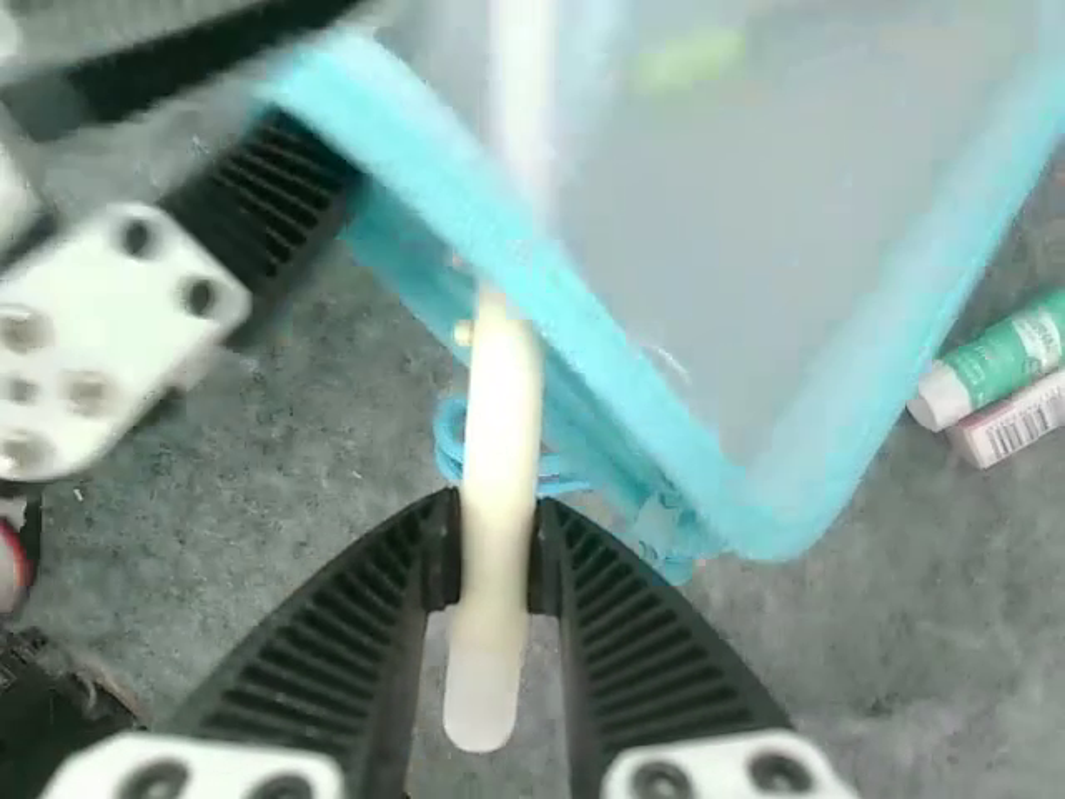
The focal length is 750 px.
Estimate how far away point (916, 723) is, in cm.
28.3
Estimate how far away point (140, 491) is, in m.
0.25
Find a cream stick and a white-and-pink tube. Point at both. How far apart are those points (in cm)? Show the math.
Cream stick: pixel (496, 433), depth ≈ 12.4 cm
White-and-pink tube: pixel (1020, 415), depth ≈ 25.4 cm
Gap across the image ≈ 16.8 cm
Depth gap = 25.4 - 12.4 = 13.0 cm
Distance = √(gap across the image² + depth gap²) = √(16.8² + 13.0²) = 21.2 cm
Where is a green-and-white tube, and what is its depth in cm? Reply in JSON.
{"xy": [999, 358], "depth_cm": 24.5}
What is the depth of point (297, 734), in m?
0.08
